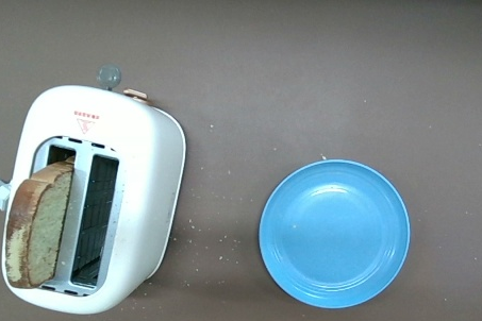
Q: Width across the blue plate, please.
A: 197 mm
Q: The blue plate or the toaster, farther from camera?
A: the blue plate
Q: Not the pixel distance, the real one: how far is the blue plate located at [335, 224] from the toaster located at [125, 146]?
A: 294 mm
